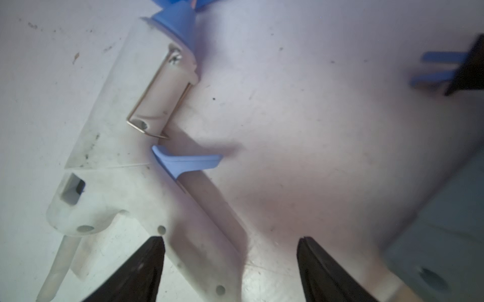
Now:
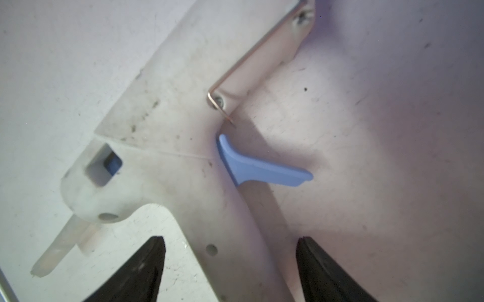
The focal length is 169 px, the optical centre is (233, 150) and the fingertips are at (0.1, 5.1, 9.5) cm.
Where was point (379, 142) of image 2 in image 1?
[272, 120]
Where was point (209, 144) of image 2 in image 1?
[145, 154]
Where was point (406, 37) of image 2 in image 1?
[267, 46]
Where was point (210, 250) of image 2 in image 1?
[160, 230]
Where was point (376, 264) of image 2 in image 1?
[298, 211]
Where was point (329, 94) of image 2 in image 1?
[230, 98]
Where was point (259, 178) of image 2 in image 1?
[188, 169]
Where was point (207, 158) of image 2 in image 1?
[144, 164]
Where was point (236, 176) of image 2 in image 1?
[172, 172]
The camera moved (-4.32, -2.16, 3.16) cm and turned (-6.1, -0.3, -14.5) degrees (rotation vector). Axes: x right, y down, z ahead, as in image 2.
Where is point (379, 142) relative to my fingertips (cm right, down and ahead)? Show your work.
Match in image 1: (272, 120)
Lens distortion: small
With the camera's turn undone = (272, 120) rotated by (6.1, 0.3, 14.5) degrees = (282, 112)
Parallax in x = 282 − 379 = -97 px
Pixels from centre = 282 − 233 = 49 px
Depth = (focal length × move right − pixels from centre × move ahead) / parallax = (169 × (-4.32) − 49 × 3.16) / (-97) = (-730.08 − 154.84) / (-97) = -884.92 / (-97) = 9.1 cm
Right of the camera = (x − centre x) × depth / focal length = (379 − 233) × 9.1 / 169 = 7.9 cm
Down from the camera = (y − centre y) × depth / focal length = (142 − 150) × 9.1 / 169 = -0.4 cm
Offset = (right, down, depth) − fingertips = (7.9, -0.4, 9.1) − (0.1, 5.1, 9.5) = (7.8, -5.5, -0.4) cm
Between the fingers? no
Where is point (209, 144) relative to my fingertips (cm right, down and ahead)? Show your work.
Match in image 1: (145, 154)
Lens distortion: small
With the camera's turn undone = (145, 154) rotated by (6.1, 0.3, 14.5) degrees = (149, 114)
Parallax in x = 149 − 209 = -60 px
Pixels from centre = 149 − 233 = -84 px
Depth = (focal length × move right − pixels from centre × move ahead) / parallax = (169 × (-4.32) − (-84) × 3.16) / (-60) = (-730.08 − (-265.44)) / (-60) = -464.64 / (-60) = 7.7 cm
Right of the camera = (x − centre x) × depth / focal length = (209 − 233) × 7.7 / 169 = -1.1 cm
Down from the camera = (y − centre y) × depth / focal length = (144 − 150) × 7.7 / 169 = -0.3 cm
Offset = (right, down, depth) − fingertips = (-1.1, -0.3, 7.7) − (0.1, 5.1, 9.5) = (-1.2, -5.4, -1.8) cm
Between the fingers? no
